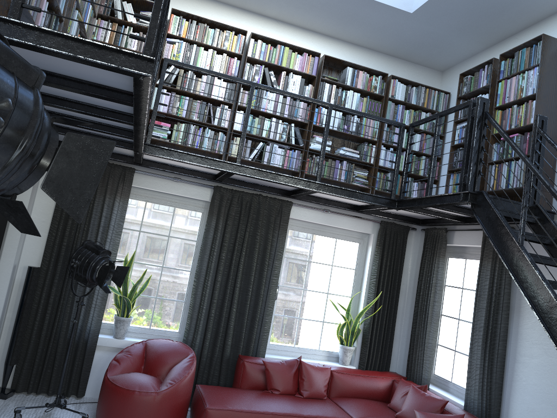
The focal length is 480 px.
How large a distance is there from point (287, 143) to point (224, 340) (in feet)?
7.48

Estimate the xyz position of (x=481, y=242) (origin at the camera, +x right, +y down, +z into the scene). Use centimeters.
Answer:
(214, 55, 507)

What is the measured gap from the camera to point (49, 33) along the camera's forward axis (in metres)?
2.13

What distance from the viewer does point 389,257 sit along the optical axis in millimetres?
5928

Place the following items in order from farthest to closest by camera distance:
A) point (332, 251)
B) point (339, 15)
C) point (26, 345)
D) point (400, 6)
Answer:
point (332, 251) > point (339, 15) > point (400, 6) > point (26, 345)

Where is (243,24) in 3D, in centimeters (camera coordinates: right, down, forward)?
(-41, -196, 573)

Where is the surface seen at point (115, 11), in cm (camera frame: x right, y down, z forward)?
(-171, -186, 505)

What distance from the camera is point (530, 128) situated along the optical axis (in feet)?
14.6

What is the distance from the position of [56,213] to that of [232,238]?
1838mm

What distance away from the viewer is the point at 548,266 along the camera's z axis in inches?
166

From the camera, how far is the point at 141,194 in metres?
5.35

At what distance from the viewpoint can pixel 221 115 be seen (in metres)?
5.29

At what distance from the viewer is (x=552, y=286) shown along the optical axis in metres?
3.29

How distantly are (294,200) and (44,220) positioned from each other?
2.71 meters

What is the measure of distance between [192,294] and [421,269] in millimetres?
2730

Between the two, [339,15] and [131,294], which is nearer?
[131,294]

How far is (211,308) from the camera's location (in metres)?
5.21

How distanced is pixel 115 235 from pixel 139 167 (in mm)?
777

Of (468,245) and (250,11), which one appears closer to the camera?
(468,245)

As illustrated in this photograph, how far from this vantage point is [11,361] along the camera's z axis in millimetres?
4528

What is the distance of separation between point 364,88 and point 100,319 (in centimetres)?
392

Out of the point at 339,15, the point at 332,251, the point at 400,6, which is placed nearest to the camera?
the point at 400,6

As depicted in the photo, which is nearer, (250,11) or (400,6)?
(400,6)
